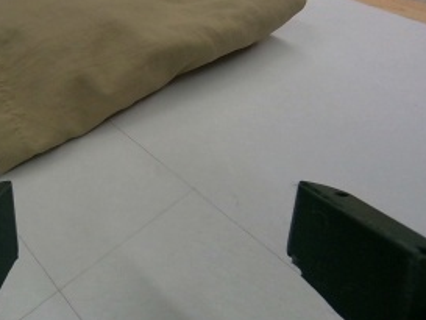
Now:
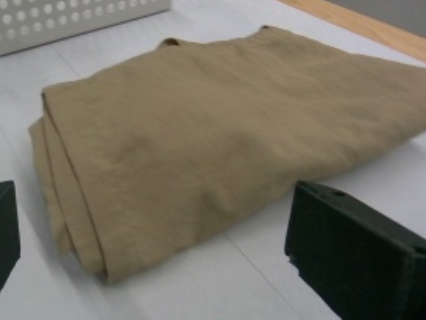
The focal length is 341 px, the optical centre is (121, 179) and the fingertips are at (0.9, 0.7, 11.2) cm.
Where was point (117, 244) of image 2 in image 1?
[0, 129]
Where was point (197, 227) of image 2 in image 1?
[79, 111]
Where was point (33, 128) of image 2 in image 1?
out of view
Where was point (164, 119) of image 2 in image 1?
[36, 13]
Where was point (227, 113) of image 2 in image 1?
[98, 6]
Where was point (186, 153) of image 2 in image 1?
[59, 41]
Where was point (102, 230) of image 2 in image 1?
out of view
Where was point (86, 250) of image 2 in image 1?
out of view
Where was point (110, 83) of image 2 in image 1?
out of view
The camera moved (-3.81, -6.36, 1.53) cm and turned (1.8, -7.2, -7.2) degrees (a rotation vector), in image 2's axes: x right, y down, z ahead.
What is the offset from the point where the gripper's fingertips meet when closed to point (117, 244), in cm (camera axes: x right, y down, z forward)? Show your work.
Match in image 1: (0, 129)
Lens distortion: small
Without the rotation = (0, 129) rotated by (-1.8, 7.2, 7.2) degrees = (53, 130)
Disparity in y = 130 - 244 = -114 px
Pixels from centre = 130 - 179 = -49 px
Depth = (focal length × move down - pixels from centre × move ahead) / disparity = (341 × (-6.36) - (-49) × 1.53) / (-114) = (-2168.76 - (-74.97)) / (-114) = -2093.79 / (-114) = 18.4 cm
Right of the camera = (x - centre x) × depth / focal length = (117 - 121) × 18.4 / 341 = -0.2 cm
Down from the camera = (y - centre y) × depth / focal length = (244 - 179) × 18.4 / 341 = 3.5 cm
From the fingertips = (right, down, depth) - fingertips = (-0.2, 3.5, 18.4) - (0.9, 0.7, 11.2) = (-1.1, 2.8, 7.2) cm
Between the fingers? no
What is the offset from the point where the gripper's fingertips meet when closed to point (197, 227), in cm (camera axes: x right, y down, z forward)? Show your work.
Match in image 1: (79, 111)
Lens distortion: small
Without the rotation = (79, 111) rotated by (-1.8, 7.2, 7.2) degrees = (130, 120)
Disparity in y = 120 - 227 = -107 px
Pixels from centre = 120 - 179 = -59 px
Depth = (focal length × move down - pixels from centre × move ahead) / disparity = (341 × (-6.36) - (-59) × 1.53) / (-107) = (-2168.76 - (-90.27)) / (-107) = -2078.49 / (-107) = 19.4 cm
Right of the camera = (x - centre x) × depth / focal length = (197 - 121) × 19.4 / 341 = 4.3 cm
Down from the camera = (y - centre y) × depth / focal length = (227 - 179) × 19.4 / 341 = 2.7 cm
From the fingertips = (right, down, depth) - fingertips = (4.3, 2.7, 19.4) - (0.9, 0.7, 11.2) = (3.4, 2.0, 8.2) cm
Between the fingers? no
